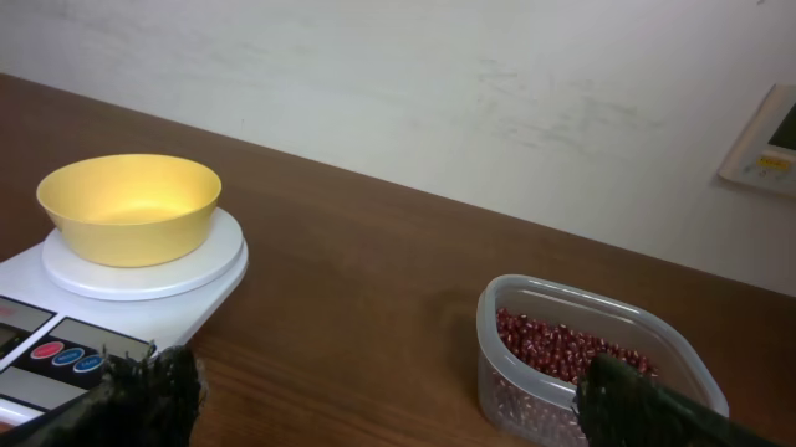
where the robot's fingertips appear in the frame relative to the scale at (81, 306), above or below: below
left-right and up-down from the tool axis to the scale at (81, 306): left 21.6 cm and down 9.4 cm
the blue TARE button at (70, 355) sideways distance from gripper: left 20.1 cm
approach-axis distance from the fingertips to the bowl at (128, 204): 25.3 cm
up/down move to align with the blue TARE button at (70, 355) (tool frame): down 10.6 cm
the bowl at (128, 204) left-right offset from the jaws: left 23.5 cm
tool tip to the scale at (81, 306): 28.0 cm
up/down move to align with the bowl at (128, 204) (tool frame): down 5.9 cm
